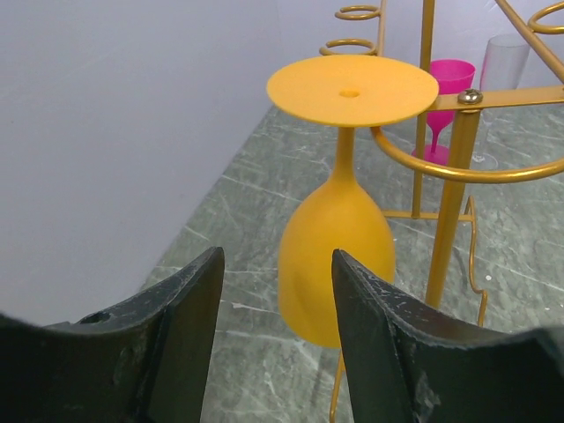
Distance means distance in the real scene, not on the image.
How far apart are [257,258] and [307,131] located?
377 mm

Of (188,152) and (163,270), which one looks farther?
(188,152)

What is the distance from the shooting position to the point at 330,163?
68.8 cm

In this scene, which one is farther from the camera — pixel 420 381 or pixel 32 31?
pixel 32 31

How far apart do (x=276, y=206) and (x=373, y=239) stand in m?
0.42

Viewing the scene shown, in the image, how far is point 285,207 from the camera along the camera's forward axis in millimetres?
611

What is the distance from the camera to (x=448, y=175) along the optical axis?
115mm

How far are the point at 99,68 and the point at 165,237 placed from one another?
27.0cm

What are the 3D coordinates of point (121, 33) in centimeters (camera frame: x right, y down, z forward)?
(-20.3, -22.8, 43.3)

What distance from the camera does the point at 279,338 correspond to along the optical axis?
43.0 centimetres

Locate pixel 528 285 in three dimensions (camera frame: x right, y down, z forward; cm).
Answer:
(31.3, 9.0, 43.2)

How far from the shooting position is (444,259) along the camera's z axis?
8.14 inches

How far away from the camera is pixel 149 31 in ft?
1.56

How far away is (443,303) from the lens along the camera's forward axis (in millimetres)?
430

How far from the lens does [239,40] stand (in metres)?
0.69

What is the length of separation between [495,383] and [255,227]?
1.785 ft

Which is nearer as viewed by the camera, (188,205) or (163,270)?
(163,270)
